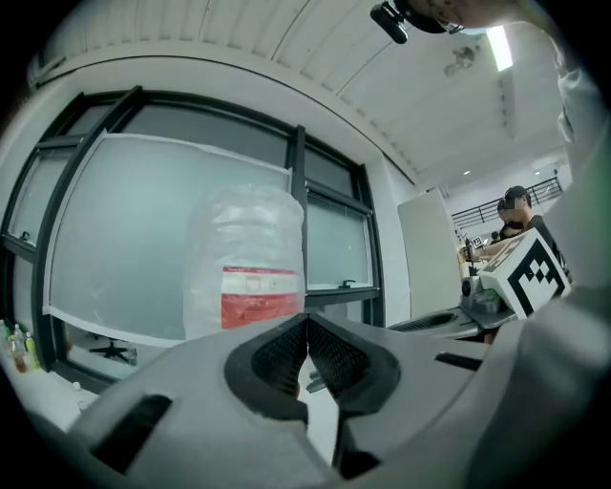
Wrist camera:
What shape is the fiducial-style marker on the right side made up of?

It's a black square with a pattern of white squares inside.

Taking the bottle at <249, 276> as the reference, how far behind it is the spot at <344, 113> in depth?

The spot at <344, 113> is 92.1 centimeters farther back.

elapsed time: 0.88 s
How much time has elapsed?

The elapsed time is 0.88 s.

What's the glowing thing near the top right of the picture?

a ceiling light

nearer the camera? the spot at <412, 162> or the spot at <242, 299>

The spot at <242, 299> is closer.

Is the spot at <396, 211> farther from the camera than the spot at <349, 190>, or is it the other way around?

It would be the spot at <349, 190>.

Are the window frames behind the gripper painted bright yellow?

No, the window frames are black or very dark grey.

